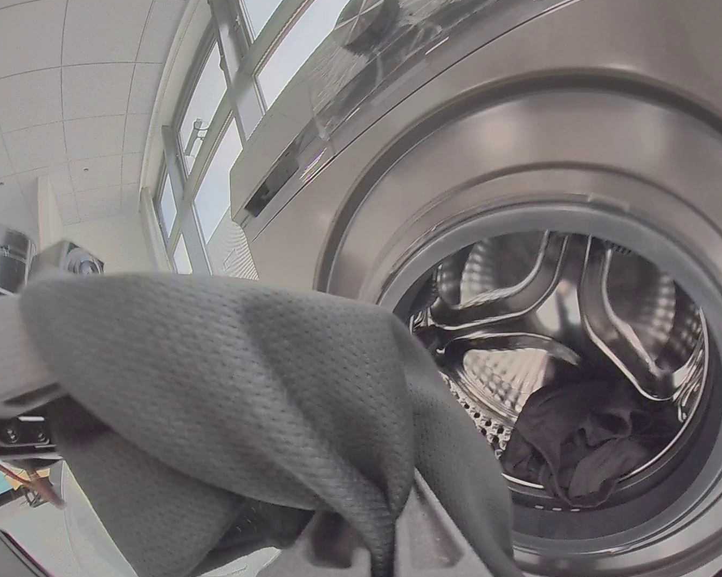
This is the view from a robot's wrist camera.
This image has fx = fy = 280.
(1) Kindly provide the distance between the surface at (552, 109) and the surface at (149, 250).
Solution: 3.985 m
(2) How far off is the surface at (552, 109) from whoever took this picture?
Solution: 0.125 m
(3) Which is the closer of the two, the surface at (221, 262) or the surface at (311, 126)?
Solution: the surface at (311, 126)
